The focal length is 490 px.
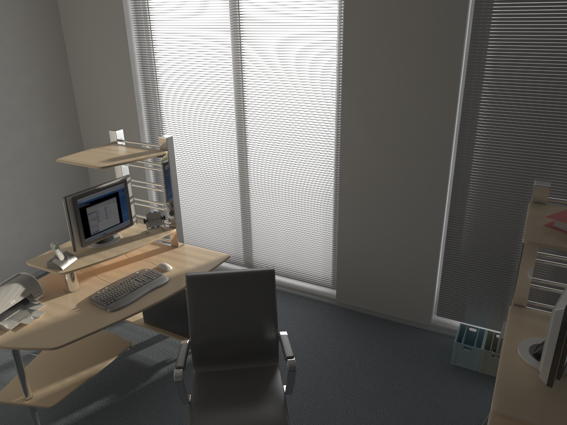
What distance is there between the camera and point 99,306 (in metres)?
2.92

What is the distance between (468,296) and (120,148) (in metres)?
2.77

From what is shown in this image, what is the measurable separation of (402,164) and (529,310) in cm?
136

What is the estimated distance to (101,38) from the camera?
4411mm

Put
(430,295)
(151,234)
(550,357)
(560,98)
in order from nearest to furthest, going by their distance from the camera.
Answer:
(550,357) → (560,98) → (151,234) → (430,295)

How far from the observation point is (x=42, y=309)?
293cm

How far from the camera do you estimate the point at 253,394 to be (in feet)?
8.27

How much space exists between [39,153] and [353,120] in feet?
9.76

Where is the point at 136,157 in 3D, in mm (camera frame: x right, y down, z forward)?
(-963, -357, 3215)

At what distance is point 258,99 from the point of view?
3951mm

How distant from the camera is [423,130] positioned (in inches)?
132

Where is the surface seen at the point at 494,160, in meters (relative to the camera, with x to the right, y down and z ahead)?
(1.41, -0.35, 3.28)

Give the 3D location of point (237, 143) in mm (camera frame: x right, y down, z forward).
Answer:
(-390, -589, 4195)

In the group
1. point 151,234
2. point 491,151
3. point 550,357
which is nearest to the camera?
point 550,357

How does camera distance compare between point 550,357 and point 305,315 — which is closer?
point 550,357

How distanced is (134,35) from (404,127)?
2.52 metres

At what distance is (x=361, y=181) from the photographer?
3.71 m

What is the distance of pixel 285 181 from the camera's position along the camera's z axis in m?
4.10

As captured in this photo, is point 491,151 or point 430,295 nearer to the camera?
point 491,151

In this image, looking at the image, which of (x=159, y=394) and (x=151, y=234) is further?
(x=151, y=234)

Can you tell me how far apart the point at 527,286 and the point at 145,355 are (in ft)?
8.64

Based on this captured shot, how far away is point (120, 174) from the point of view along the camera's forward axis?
3.67 metres

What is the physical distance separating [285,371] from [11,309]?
1800mm
